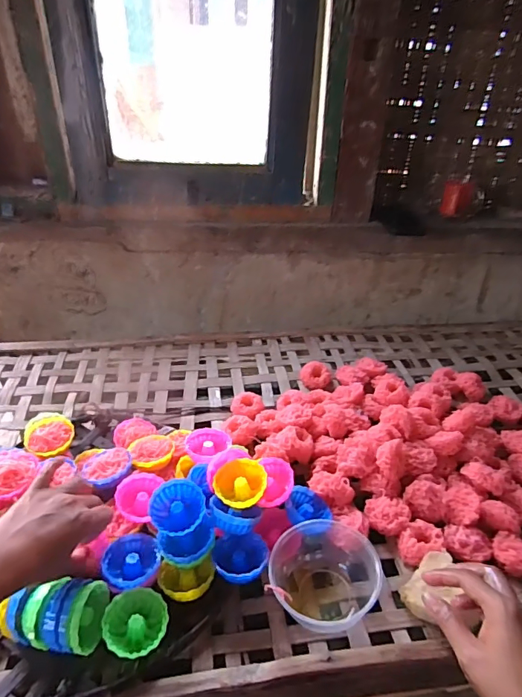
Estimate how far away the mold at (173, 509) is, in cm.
51.8
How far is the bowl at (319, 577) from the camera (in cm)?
49.4
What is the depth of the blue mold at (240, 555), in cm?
49.7
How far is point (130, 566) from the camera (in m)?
0.486
